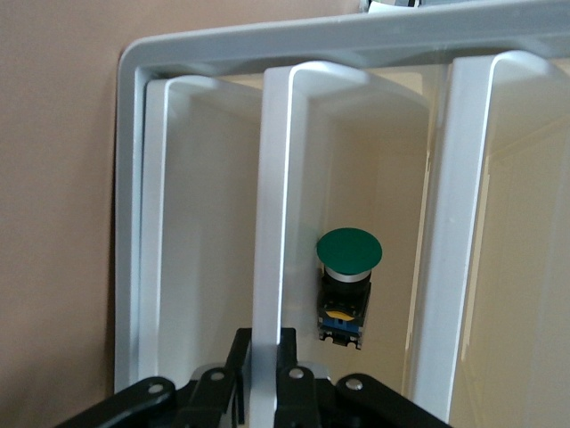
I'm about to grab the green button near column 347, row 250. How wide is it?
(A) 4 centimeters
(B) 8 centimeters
(A)
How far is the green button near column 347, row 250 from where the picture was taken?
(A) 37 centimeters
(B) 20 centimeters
(B)
